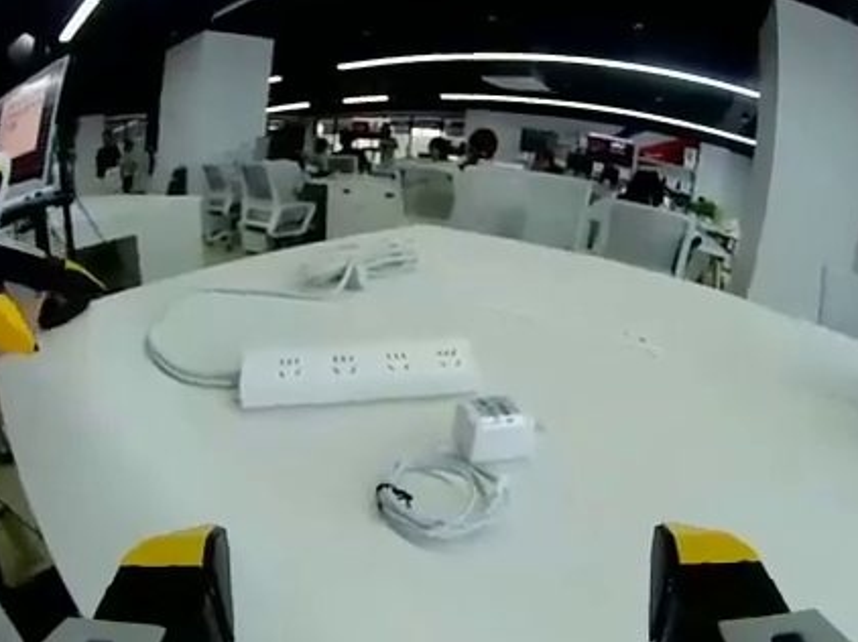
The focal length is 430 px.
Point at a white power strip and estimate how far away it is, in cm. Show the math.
Position in the image: (358, 370)
Edges: (236, 379), (474, 367)
Apparent span = √((474 − 236)² + (379 − 367)²) = 238 px
Actual span ≈ 19.9 cm
Distance = focal length × actual span ÷ apparent span = 430 × 19.9 ÷ 238 = 36.0 cm
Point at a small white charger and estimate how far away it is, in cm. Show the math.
Position in the image: (495, 427)
Edges: (453, 435), (533, 423)
Apparent span = √((533 − 453)² + (435 − 423)²) = 81 px
Actual span ≈ 5.6 cm
Distance = focal length × actual span ÷ apparent span = 430 × 5.6 ÷ 81 = 29.7 cm
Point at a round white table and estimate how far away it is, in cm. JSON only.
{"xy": [706, 474], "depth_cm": 28.3}
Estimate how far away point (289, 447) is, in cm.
28.4
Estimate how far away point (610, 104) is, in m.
4.251
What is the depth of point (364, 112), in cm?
471.0
